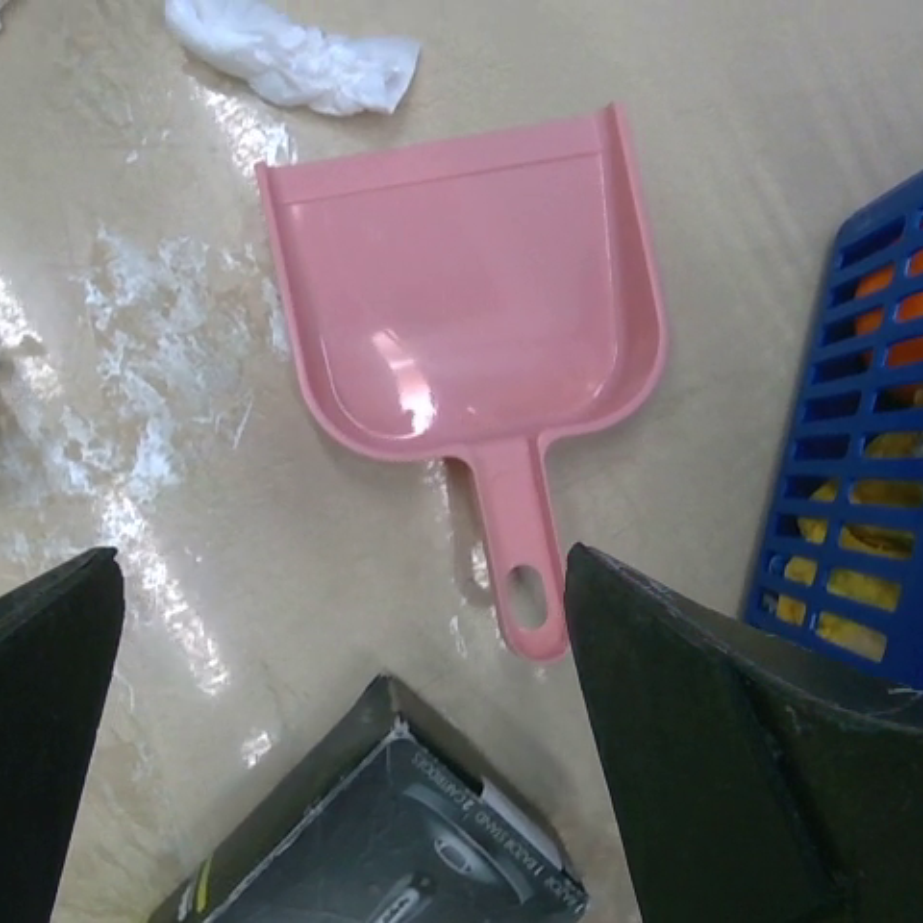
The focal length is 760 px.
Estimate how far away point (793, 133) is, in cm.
30.3
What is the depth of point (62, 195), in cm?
29.8
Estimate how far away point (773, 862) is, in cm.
7.7
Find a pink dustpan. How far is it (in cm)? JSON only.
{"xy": [470, 283], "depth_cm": 30.3}
